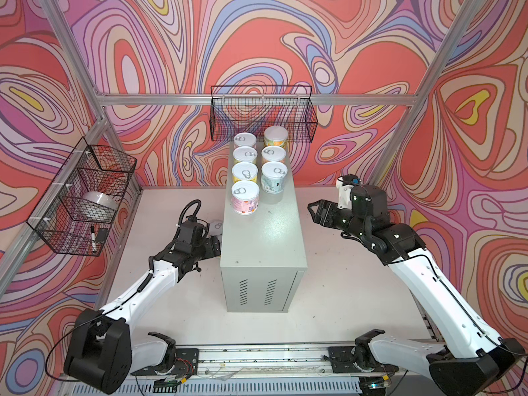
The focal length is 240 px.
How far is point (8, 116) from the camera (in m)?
0.572
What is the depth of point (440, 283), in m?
0.435
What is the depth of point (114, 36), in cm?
77.7
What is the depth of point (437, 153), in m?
0.846
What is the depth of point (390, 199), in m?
1.132
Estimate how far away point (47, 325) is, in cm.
68.7
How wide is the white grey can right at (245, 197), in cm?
7.3
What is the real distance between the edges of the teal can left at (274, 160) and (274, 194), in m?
0.102
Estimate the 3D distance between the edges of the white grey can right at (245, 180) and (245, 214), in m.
0.096
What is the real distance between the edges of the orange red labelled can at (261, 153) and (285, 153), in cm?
7.6
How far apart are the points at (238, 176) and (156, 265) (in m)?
0.322
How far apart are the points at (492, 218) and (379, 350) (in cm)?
46.9
